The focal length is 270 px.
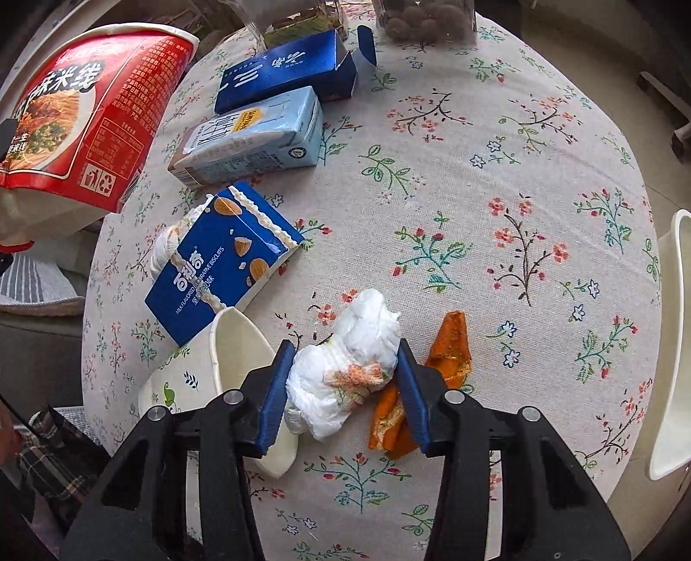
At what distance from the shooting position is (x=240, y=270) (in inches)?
5.43

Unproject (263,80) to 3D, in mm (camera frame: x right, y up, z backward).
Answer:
(-60, 146, -146)

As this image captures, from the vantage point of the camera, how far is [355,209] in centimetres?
14.8

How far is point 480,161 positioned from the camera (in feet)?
0.431

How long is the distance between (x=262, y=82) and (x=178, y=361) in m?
0.190

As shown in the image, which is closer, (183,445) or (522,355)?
(183,445)

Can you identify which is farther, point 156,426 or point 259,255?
point 259,255

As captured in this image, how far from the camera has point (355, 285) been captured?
5.49 inches

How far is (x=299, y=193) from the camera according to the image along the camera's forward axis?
16.2 cm

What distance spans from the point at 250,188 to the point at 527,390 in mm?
190

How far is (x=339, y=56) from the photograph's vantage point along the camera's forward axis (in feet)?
0.431

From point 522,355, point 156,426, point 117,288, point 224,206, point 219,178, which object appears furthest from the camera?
point 117,288

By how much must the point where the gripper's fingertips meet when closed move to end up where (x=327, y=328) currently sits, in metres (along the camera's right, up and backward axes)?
(-0.011, 0.012, -0.010)

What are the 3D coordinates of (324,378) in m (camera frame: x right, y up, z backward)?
(-0.008, -0.038, -0.100)

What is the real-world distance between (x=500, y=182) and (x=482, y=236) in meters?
0.037

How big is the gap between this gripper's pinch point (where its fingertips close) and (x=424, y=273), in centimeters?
5.6

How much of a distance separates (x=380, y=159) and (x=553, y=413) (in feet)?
0.582

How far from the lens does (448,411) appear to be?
7.0cm

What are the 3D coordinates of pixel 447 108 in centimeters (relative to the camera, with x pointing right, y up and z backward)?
(6.9, 11.8, -14.3)

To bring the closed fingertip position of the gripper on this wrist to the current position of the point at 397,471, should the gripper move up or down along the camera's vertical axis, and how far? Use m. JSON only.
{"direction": "down", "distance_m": 0.064}

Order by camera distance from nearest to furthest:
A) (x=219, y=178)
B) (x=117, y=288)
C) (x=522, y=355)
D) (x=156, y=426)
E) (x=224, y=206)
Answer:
(x=156, y=426) → (x=522, y=355) → (x=224, y=206) → (x=219, y=178) → (x=117, y=288)

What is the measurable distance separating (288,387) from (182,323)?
93 mm

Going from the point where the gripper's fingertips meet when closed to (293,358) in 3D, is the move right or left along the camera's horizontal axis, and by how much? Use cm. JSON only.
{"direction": "left", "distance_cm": 2.3}

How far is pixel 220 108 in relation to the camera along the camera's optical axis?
159mm

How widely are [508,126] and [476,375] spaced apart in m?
0.155

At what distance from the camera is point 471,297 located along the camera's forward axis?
0.121 meters

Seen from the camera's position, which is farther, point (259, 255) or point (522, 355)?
point (259, 255)
